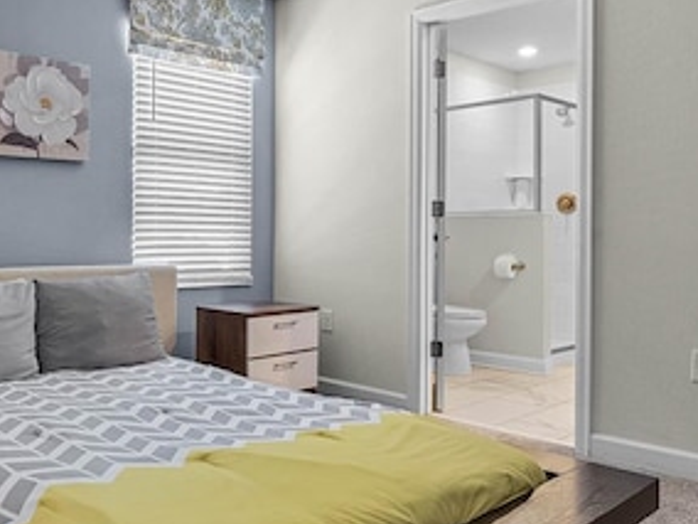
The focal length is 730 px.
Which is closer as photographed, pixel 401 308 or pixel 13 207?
pixel 13 207

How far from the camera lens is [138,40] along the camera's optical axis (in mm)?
3843

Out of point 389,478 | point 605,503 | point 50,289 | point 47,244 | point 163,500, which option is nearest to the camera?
point 163,500

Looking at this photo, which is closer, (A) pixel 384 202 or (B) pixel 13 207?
(B) pixel 13 207

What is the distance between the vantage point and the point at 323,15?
4528 mm

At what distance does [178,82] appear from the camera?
4.16 meters

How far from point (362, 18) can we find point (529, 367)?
2.95 metres

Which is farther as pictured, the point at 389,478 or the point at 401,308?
the point at 401,308

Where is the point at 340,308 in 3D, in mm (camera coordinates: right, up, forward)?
(-84, -280, 4532)

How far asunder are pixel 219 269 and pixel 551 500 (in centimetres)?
270

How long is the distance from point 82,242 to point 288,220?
1.49 metres

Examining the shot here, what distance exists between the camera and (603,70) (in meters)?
3.59

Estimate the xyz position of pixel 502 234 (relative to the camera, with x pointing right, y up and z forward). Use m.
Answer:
(1.13, 0.22, 6.07)

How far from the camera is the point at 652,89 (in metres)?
3.47

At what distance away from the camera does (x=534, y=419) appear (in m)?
4.42

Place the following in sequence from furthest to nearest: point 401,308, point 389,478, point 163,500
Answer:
point 401,308 > point 389,478 > point 163,500

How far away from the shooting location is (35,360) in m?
2.81

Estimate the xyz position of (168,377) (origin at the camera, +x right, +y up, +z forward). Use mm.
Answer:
(-738, -468, 2888)

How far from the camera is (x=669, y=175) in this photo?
3.44 metres

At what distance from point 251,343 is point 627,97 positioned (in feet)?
6.86

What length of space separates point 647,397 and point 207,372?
1.90 metres

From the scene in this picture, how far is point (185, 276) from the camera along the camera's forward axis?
4.26 meters

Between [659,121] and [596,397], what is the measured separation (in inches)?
48.8
